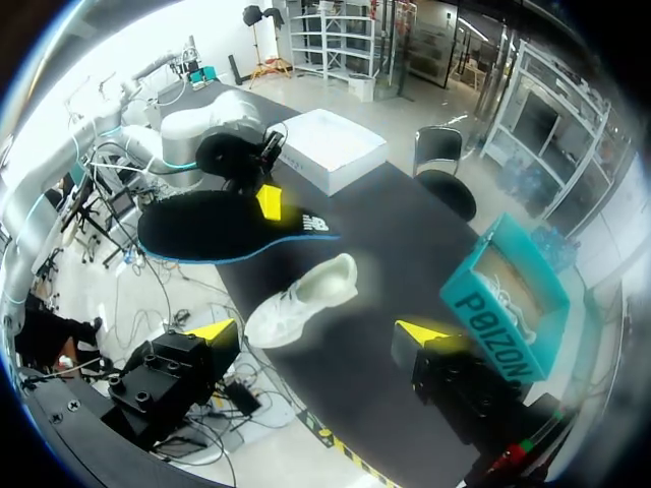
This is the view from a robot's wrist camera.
What's the range from the camera to the spot at pixel x=316, y=93? Answer in feet. Round it.
around 10 feet
I want to know how far the spot at pixel x=176, y=108 is from the spot at pixel x=239, y=77. Answer in feet. Round it.
around 11 feet
Which of the two, the spot at pixel x=149, y=201 or the spot at pixel x=353, y=69, is further from the camera?
the spot at pixel x=353, y=69
Who's farther from the camera here, the spot at pixel x=370, y=67 or the spot at pixel x=176, y=108?
the spot at pixel x=370, y=67
the depth at the spot at pixel x=239, y=77? Answer in feet. Round it.
around 11 feet
Quick one: depth of the spot at pixel x=358, y=122? Answer in feet. Round it.
around 8 feet
Can you measure the spot at pixel x=316, y=93 to the spot at pixel x=358, y=122? Answer in feet. Round it.
around 4 feet
